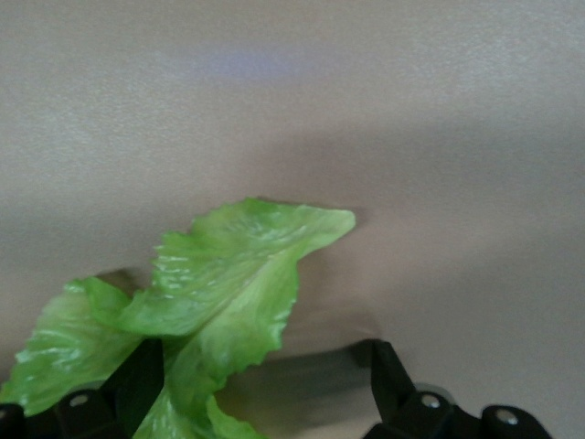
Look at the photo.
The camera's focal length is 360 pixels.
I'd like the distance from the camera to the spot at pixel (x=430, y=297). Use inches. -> 5.5 in, roughly.
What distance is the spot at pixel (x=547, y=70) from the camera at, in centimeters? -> Close to 12.1 cm.
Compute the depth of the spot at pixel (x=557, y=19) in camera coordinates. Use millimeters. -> It's about 117 mm away.
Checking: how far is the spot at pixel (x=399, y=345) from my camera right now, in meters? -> About 0.145 m from the camera.
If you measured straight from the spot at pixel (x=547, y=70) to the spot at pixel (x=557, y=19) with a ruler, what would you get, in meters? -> I'd say 0.016 m.
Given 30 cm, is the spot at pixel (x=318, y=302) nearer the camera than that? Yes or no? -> Yes.
